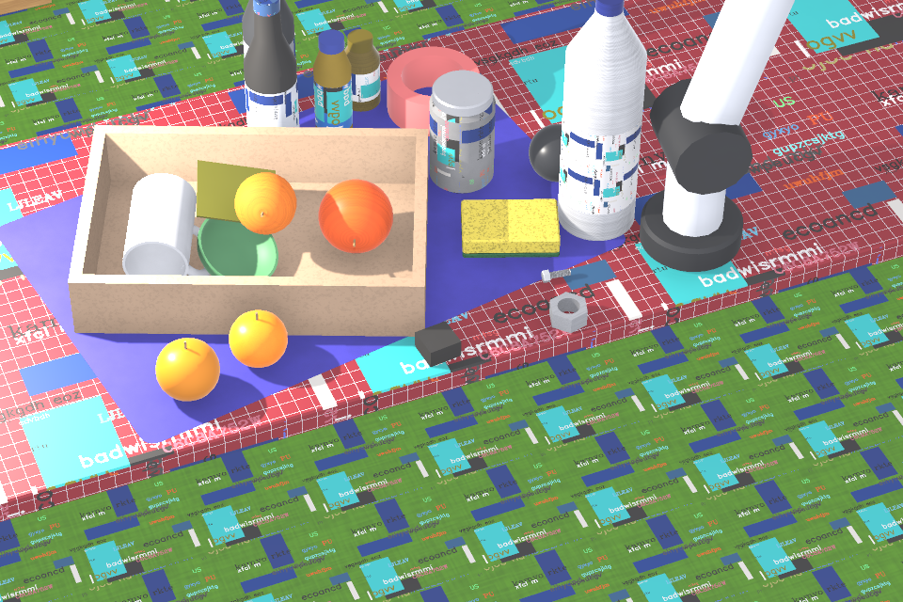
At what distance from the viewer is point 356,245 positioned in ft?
8.996

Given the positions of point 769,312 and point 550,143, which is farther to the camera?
point 769,312

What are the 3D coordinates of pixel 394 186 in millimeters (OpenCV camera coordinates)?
(-66, -132, 2862)

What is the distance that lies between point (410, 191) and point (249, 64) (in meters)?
0.237

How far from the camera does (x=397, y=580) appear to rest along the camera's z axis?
324.9 centimetres

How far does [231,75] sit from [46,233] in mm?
1230

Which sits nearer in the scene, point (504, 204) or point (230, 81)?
point (504, 204)

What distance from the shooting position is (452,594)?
323.2cm

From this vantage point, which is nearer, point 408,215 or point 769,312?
point 408,215

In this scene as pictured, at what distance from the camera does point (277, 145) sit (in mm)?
2827

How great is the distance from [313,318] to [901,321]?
1.229m

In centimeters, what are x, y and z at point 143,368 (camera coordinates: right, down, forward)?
(-33.0, 7.2, 265.4)

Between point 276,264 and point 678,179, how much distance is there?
454 millimetres

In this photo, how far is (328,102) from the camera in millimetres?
2878

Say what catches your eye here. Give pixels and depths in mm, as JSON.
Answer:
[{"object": "bottle", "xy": [363, 70], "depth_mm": 2919}, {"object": "mug", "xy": [161, 228], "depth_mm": 2682}]

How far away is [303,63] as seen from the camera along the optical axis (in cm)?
402.0

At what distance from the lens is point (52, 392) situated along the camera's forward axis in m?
2.627

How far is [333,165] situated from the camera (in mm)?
2847
